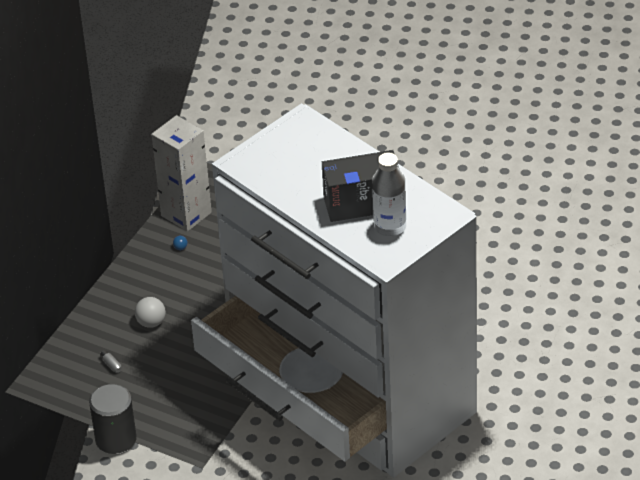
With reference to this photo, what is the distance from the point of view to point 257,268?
4436 millimetres

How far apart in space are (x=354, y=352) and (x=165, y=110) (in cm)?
239.6

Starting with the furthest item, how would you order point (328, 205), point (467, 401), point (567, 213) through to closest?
1. point (567, 213)
2. point (467, 401)
3. point (328, 205)

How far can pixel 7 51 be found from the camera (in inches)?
203.13

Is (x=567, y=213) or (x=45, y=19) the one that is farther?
(x=45, y=19)

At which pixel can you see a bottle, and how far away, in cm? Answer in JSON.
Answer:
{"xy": [389, 197], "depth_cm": 417.7}

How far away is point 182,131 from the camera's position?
15.922ft

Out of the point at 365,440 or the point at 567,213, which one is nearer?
the point at 365,440

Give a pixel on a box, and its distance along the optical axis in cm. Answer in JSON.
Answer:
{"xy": [181, 173], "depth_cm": 486.1}

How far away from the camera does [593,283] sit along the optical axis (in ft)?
15.81

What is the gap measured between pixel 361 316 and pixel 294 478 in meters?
0.40

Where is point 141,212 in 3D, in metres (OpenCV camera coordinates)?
(-0.441, -0.068, 6.360)

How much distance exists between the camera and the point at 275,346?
15.043 ft

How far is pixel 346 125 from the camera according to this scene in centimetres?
517.0

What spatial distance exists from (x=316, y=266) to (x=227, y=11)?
1.31m

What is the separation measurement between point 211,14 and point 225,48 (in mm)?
118

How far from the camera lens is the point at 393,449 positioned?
14.588 ft

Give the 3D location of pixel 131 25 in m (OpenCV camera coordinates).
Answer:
(-0.504, -0.574, 6.887)

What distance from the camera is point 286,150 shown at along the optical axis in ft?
14.44
